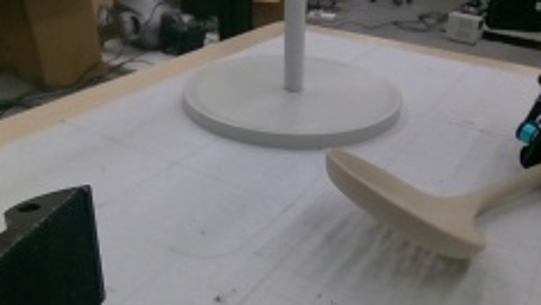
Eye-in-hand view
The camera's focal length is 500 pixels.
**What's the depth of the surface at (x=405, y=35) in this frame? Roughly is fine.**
293 cm

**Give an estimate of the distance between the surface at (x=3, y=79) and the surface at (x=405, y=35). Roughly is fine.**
210 cm

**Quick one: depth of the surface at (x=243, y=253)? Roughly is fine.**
29 cm

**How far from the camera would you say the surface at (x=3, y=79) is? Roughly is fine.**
227 cm

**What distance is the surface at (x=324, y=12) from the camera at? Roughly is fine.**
332 cm

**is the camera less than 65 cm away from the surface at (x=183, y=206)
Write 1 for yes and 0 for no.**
1

